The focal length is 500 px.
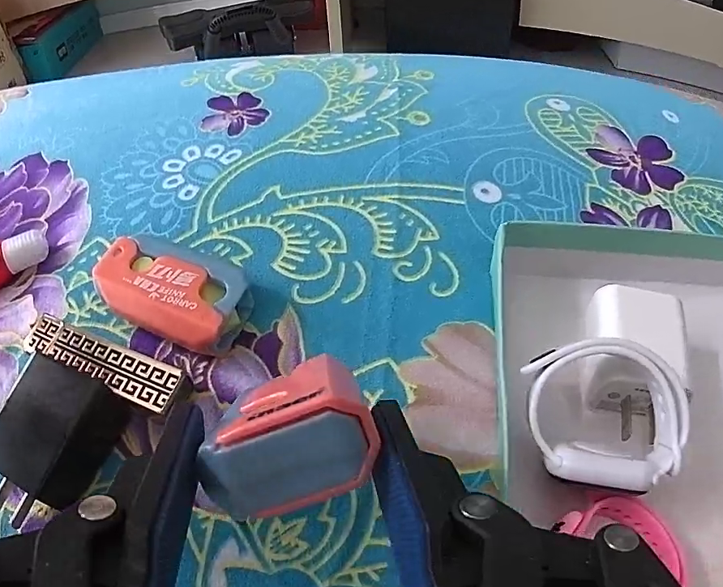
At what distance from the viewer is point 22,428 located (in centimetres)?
14.4

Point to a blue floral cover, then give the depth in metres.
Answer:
[365,152], 0.260 metres

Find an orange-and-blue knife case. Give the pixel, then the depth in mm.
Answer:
(292,444), 98 mm

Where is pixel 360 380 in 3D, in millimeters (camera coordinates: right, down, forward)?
(0, 33, 188)

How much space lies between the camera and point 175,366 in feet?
0.64

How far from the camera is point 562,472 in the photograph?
0.14m

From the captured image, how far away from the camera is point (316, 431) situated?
98 millimetres

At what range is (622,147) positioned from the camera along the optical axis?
0.871ft

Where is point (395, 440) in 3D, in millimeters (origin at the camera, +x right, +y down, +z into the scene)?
(8, 31, 101)

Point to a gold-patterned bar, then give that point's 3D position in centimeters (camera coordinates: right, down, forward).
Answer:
(109, 367), at (-9.8, 3.0, 17.6)

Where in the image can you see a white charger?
(636, 330)

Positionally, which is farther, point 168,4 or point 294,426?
point 168,4

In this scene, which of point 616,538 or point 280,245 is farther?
point 280,245

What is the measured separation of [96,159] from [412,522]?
11.30 inches

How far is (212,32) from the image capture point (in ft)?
2.91

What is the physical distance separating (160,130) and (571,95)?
0.887 feet

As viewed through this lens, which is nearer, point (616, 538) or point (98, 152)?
point (616, 538)

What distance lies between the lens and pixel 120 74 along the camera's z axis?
340mm

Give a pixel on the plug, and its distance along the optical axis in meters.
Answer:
(57,435), 0.144 meters

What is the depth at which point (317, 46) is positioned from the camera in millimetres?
1164

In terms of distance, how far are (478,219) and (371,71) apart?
0.14m

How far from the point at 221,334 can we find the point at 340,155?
0.12 meters

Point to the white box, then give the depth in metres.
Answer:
(511, 249), 0.202 metres
